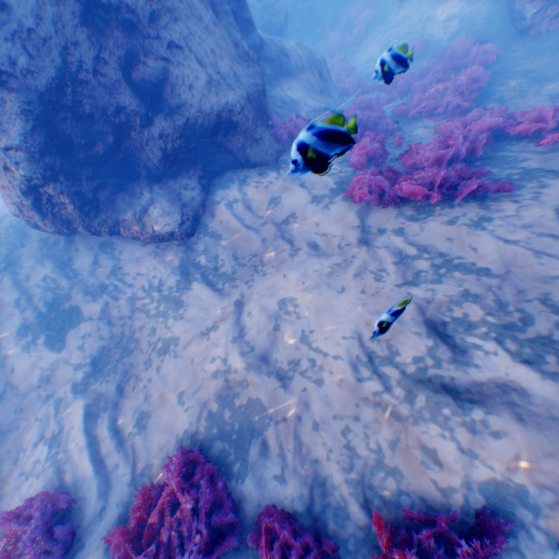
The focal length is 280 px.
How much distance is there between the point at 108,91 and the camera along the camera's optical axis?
5.78 meters

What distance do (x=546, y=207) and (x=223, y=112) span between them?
6.57 metres

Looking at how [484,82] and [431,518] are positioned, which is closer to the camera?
[431,518]

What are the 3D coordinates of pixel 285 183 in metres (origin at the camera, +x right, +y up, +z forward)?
(0.14, 2.44, 7.14)

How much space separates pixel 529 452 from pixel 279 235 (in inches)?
196

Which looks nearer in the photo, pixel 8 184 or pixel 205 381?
pixel 205 381

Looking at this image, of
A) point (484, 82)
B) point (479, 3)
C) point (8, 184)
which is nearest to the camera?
point (8, 184)

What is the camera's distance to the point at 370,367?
3.85 meters

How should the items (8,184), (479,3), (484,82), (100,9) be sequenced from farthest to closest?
(479,3), (484,82), (8,184), (100,9)

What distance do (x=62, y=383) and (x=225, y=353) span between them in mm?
3920

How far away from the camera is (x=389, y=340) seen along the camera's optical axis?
396cm

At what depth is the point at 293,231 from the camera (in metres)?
6.03

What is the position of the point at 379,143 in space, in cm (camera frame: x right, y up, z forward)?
(254, 345, 711)

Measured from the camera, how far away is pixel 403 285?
14.3 ft

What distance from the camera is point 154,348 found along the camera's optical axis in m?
5.66

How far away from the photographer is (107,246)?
7352 mm

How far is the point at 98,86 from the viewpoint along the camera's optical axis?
566 cm

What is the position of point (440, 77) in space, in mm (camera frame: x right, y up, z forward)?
(5608, 7037, 9727)

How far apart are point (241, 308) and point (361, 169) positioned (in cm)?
449

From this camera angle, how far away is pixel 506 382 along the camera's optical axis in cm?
319

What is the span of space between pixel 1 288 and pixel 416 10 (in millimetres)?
20598

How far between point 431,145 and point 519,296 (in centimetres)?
410

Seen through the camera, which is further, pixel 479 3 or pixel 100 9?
pixel 479 3
